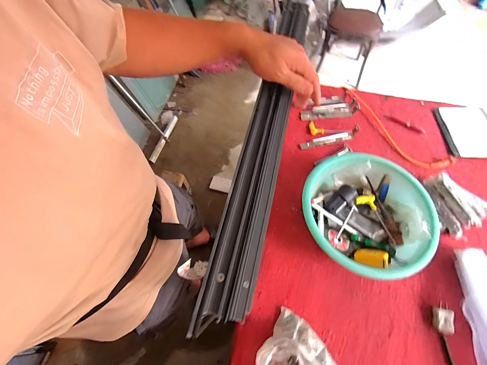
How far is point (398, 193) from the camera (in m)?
0.545
